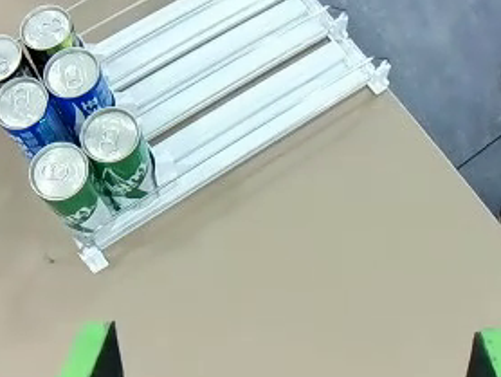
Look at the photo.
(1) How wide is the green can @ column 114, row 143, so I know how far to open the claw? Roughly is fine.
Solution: 5 centimeters
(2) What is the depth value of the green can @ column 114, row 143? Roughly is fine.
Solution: 53 centimeters
